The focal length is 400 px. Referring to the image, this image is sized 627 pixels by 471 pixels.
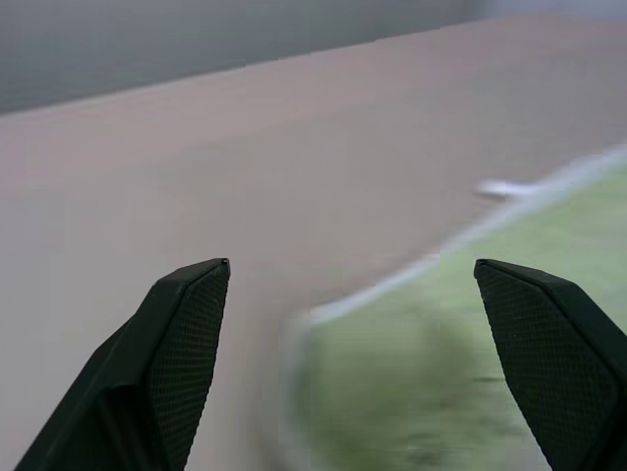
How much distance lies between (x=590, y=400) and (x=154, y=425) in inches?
2.70

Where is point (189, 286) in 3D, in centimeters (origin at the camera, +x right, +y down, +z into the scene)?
(-2.4, 1.0, 7.7)

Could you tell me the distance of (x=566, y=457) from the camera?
6.8cm

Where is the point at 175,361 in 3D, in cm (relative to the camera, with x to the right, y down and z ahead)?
(-2.4, 2.2, 6.8)

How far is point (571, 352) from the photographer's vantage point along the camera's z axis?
0.067 meters

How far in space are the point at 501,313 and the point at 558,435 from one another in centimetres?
2.8

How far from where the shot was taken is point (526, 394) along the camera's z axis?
0.263ft

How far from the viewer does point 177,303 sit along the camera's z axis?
0.072m

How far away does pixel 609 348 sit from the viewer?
62 millimetres

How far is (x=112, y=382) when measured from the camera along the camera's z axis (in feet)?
0.189

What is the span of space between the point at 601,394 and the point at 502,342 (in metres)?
0.032

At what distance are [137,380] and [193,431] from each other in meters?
0.025

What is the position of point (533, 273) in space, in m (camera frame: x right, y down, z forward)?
(0.047, 0.008, 0.085)

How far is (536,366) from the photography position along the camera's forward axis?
0.077 metres

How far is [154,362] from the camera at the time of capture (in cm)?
6.1

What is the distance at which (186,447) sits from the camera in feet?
0.238

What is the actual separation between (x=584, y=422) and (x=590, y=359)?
0.035 feet
